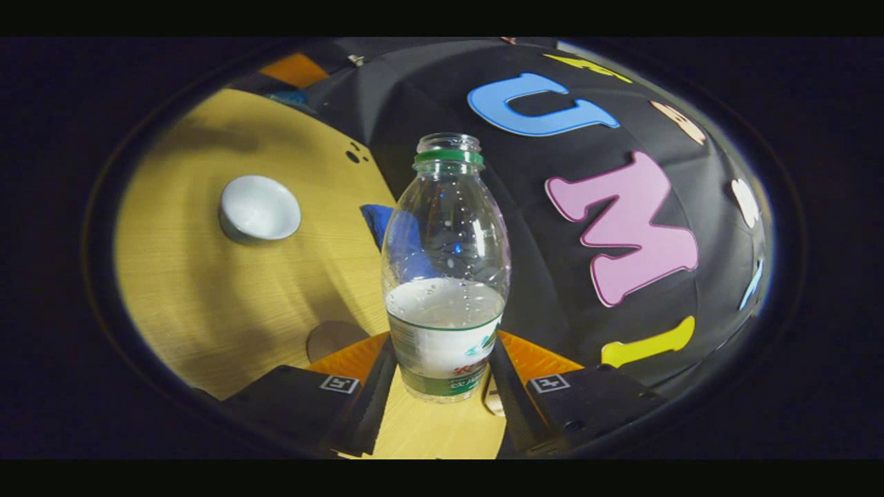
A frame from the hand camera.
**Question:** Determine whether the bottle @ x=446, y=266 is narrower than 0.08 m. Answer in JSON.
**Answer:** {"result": true}

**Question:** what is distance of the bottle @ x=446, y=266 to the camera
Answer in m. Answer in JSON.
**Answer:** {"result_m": 0.087}

